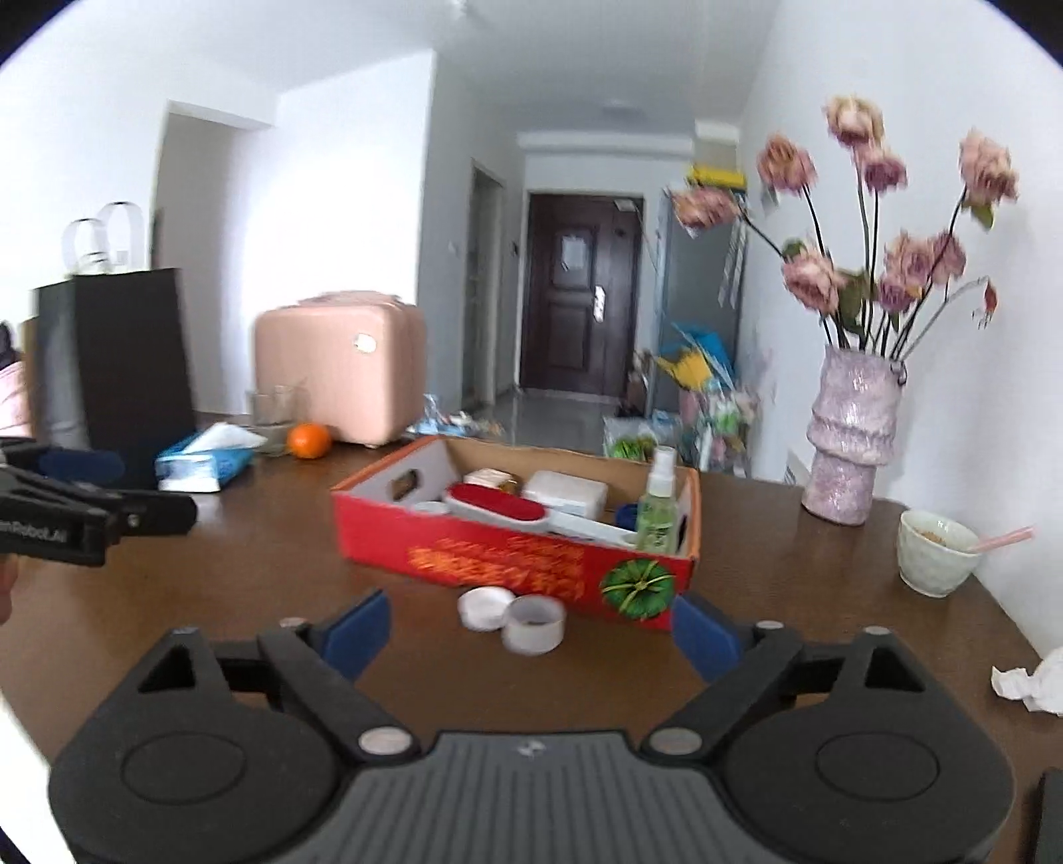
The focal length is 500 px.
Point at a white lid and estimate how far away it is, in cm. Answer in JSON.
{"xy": [484, 608], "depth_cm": 37.6}
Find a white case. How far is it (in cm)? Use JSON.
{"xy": [565, 493], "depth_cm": 54.4}
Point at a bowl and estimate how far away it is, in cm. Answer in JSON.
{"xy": [937, 551], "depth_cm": 38.5}
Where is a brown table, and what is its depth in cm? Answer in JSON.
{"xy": [199, 598], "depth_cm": 36.1}
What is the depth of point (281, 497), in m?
0.574
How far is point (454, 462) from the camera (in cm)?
63.5
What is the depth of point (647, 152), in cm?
376.9
